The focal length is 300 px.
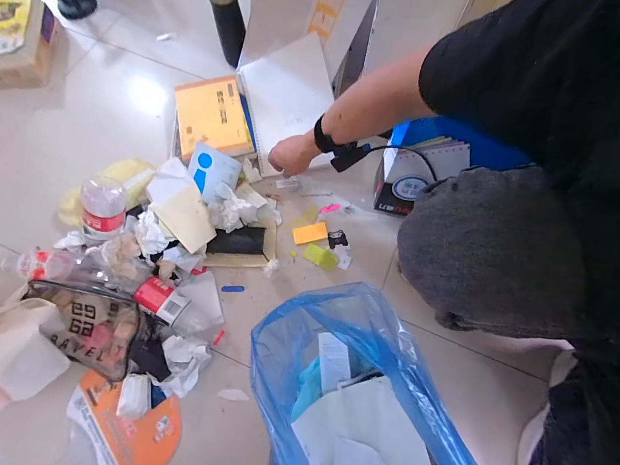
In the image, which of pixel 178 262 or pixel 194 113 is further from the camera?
pixel 194 113

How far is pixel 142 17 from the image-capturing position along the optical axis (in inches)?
32.11

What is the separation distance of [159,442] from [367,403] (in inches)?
15.43

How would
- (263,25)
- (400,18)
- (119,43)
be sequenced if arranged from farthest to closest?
(119,43) > (263,25) > (400,18)

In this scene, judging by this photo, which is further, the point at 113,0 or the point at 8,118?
the point at 113,0

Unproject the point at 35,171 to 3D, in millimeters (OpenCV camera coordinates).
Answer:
(-638, -141, 693)

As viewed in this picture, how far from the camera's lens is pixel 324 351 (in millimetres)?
460

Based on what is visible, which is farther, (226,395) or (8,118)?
(8,118)

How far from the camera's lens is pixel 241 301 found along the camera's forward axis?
24.51 inches

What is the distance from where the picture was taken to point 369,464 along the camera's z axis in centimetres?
38.6

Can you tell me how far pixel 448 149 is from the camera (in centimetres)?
49.0

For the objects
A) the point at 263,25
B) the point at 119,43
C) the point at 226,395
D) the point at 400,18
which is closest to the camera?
the point at 400,18

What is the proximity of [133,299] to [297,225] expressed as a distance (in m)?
0.347

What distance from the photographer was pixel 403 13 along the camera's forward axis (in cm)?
48.0

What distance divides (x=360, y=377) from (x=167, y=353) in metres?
0.347

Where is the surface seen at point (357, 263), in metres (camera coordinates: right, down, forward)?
(0.103, 0.067, 0.647)

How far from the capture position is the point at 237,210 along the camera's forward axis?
1.978 ft

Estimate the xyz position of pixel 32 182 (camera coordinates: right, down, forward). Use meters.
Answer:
(-0.639, -0.116, 0.688)

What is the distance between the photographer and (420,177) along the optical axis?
55.0 cm

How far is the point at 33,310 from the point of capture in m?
0.508

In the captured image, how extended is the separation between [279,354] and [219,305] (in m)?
0.318

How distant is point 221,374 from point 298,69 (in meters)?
0.651

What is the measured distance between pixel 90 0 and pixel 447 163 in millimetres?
971
